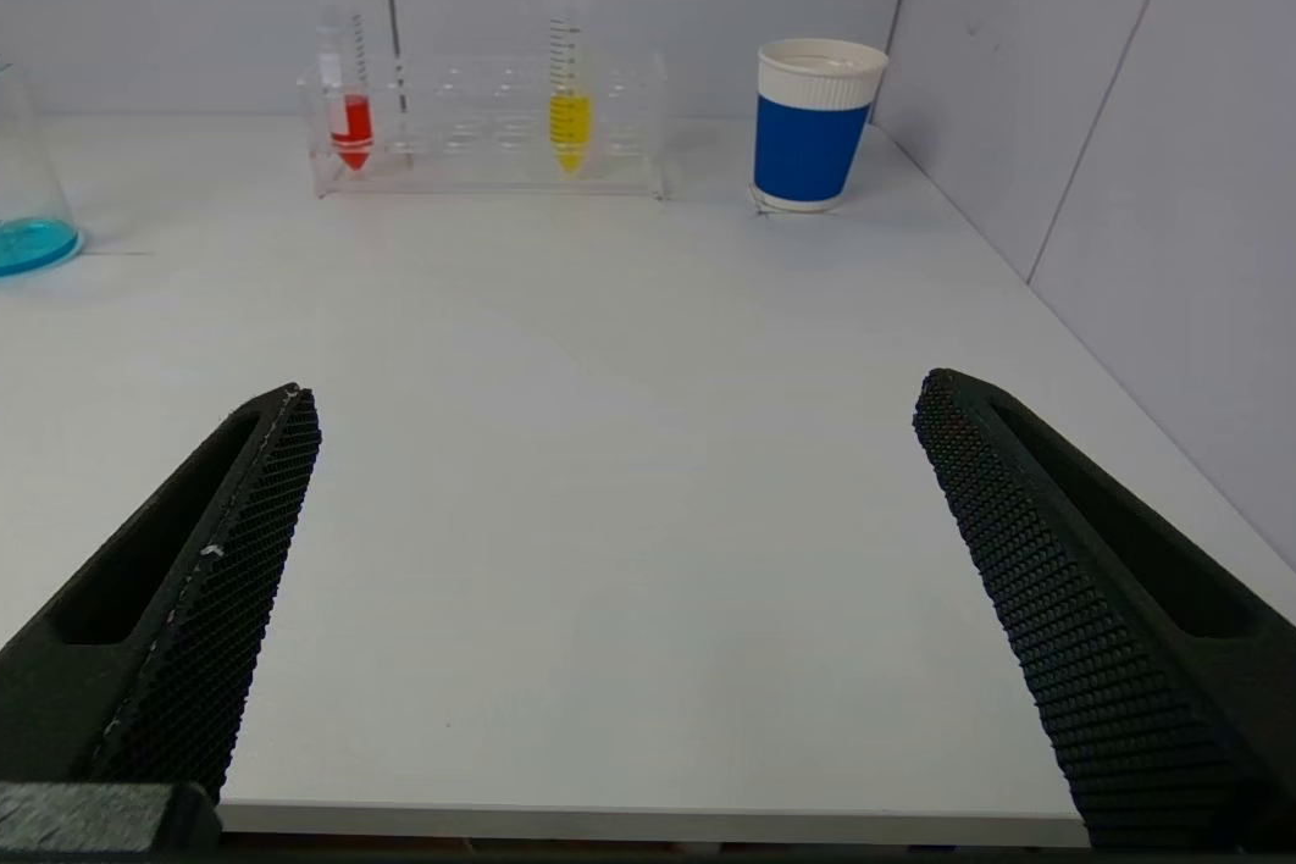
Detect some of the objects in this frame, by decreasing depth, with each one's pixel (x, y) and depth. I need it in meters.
clear test tube rack: [459, 123], 0.614 m
red liquid test tube: [353, 144], 0.531 m
yellow liquid test tube: [569, 112], 0.510 m
blue paper cup: [817, 95], 0.467 m

